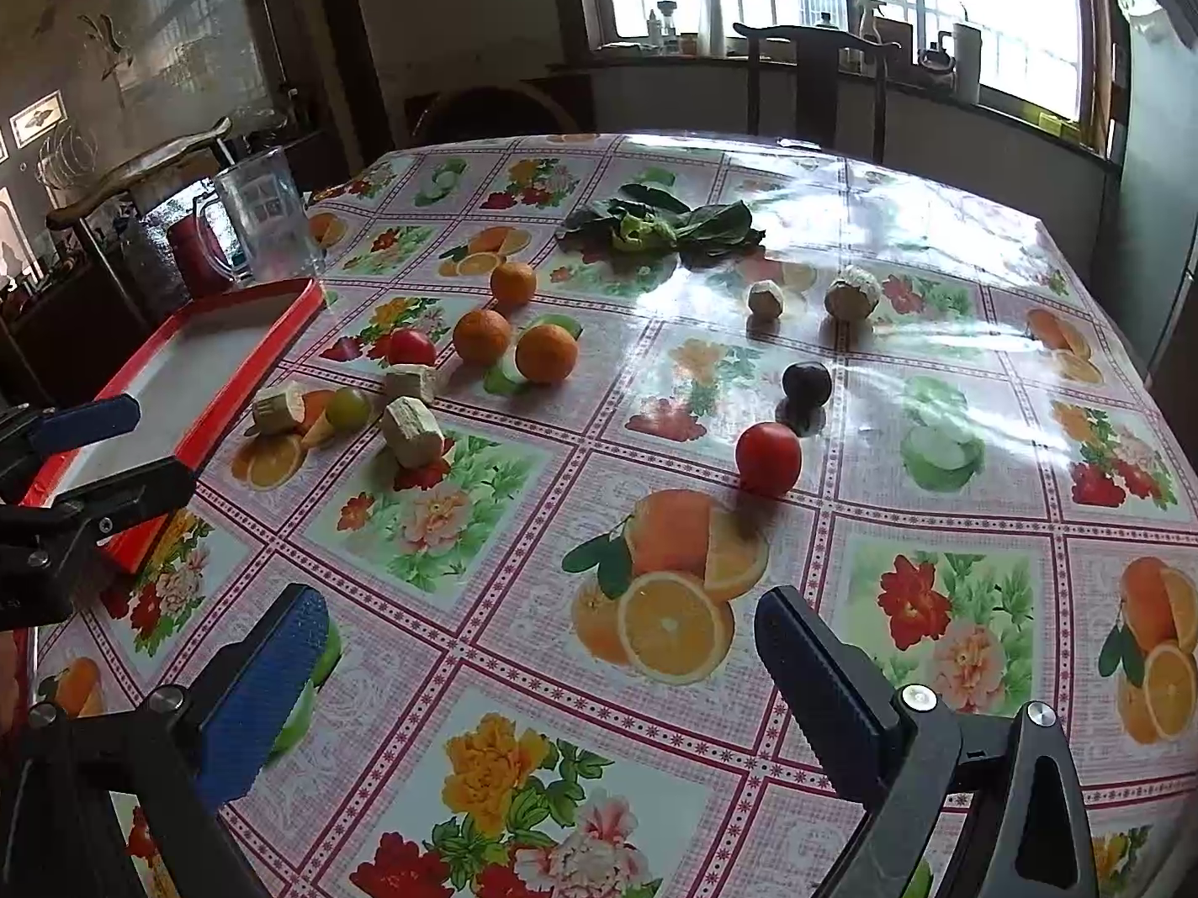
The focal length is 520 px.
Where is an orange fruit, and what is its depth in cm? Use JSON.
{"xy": [546, 351], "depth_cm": 28.9}
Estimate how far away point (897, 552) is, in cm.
18.2
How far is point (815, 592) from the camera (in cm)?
18.3
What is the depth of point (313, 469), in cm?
28.6
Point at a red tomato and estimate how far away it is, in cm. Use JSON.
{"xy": [765, 450], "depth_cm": 21.4}
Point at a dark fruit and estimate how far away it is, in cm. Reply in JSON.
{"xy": [808, 382], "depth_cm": 24.8}
